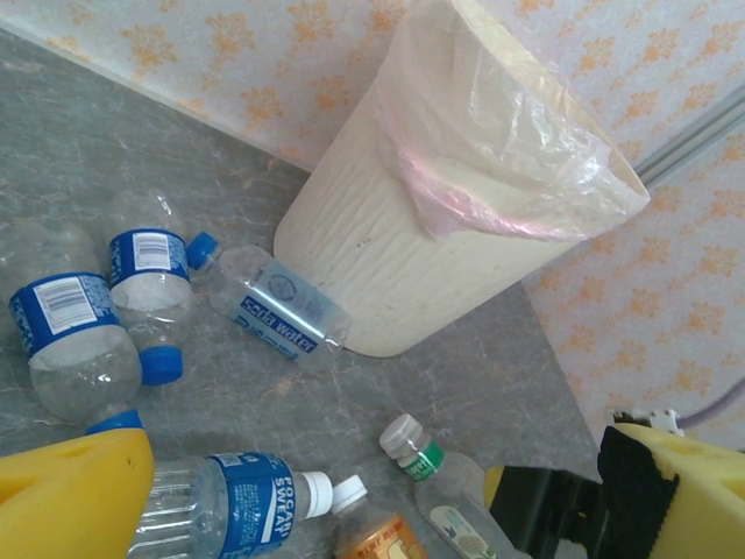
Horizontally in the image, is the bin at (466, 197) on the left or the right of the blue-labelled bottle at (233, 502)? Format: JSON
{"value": "right"}
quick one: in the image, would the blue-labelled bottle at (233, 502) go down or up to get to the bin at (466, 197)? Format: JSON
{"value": "up"}
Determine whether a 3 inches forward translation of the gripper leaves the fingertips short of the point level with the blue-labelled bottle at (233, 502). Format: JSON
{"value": true}
